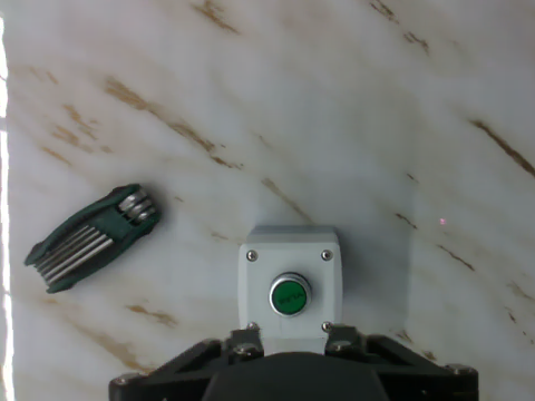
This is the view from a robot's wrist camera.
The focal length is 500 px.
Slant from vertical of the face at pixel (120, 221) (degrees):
86 deg
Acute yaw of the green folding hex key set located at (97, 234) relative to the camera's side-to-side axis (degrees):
34 deg
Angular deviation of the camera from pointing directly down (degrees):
9 deg
